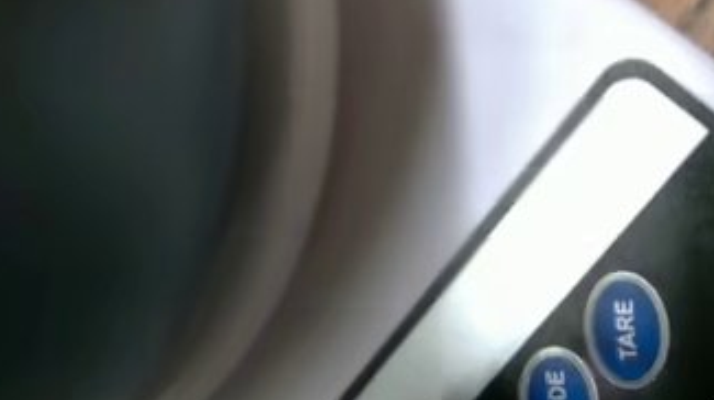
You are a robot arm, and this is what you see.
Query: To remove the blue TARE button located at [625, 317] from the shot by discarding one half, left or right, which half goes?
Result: right
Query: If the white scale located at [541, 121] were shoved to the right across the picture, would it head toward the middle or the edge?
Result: the edge
